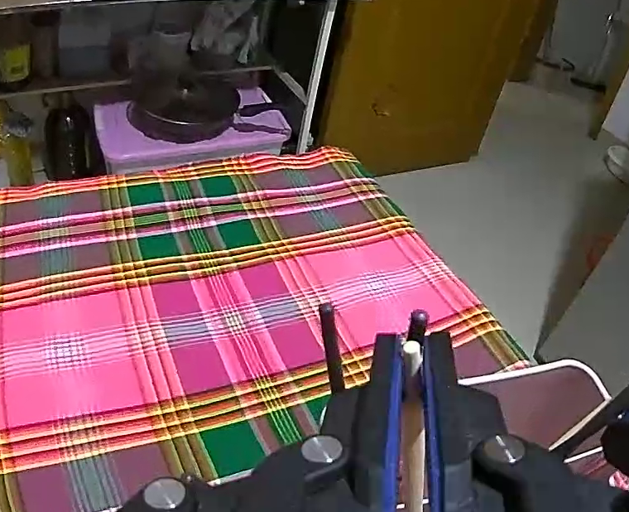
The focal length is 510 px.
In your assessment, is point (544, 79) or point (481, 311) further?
point (544, 79)

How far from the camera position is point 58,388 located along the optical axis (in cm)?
32.4

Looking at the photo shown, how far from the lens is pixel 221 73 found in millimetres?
1430

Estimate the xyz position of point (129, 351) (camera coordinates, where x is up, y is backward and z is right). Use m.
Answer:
(-0.072, -0.363, -0.141)

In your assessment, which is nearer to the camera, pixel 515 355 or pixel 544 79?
pixel 515 355

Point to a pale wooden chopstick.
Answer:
(415, 464)

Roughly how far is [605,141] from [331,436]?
10.173 ft

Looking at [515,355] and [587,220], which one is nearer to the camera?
[515,355]

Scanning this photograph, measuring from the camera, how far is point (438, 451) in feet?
0.263

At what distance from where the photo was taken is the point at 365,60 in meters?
1.464

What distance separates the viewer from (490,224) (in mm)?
1771

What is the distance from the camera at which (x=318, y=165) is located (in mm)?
596

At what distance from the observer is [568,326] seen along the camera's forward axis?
1.192m

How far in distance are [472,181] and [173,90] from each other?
123.4 cm

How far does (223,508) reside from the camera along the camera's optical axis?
0.245ft

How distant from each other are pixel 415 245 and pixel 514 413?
10.69 inches

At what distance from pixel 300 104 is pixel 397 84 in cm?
37.3

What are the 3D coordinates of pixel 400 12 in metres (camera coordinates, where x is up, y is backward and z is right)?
(0.734, -1.398, 0.241)

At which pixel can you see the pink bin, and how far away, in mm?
[584, 379], 239 mm
